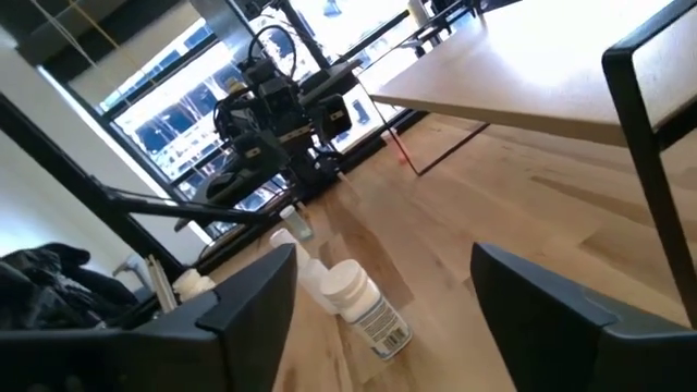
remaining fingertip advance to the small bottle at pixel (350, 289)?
14.2 cm or so.
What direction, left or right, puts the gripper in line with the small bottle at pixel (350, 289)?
Left, I think.
